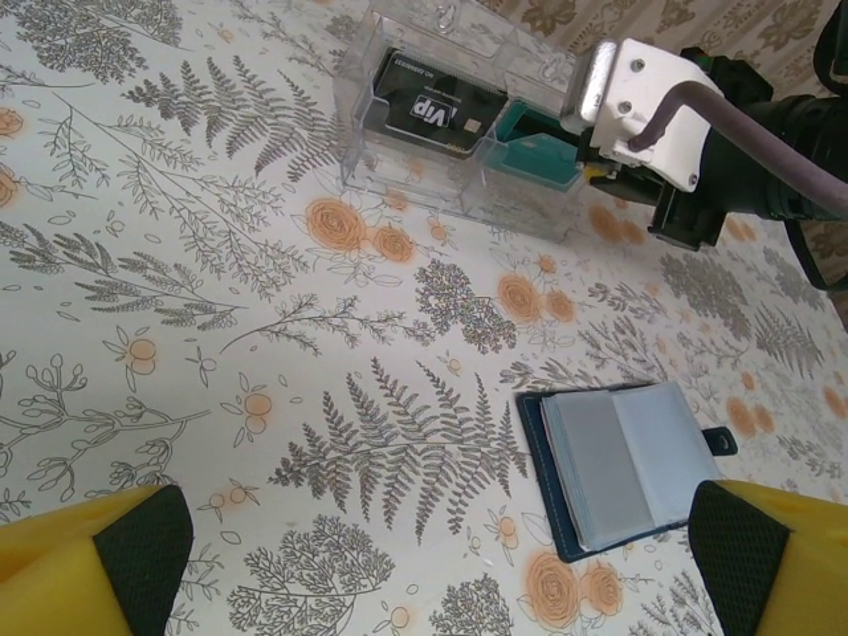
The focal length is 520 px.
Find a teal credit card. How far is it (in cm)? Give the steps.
Location: (537, 151)
Edges: (528, 180), (548, 115)
Apparent size = √((548 - 528)² + (180 - 115)²) = 68 px
Real size ≈ 4.8 cm
Distance = focal length × real size / apparent size = 520 × 4.8 / 68 = 36.7 cm
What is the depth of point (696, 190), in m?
0.282
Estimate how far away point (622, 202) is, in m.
0.540
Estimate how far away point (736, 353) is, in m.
0.524
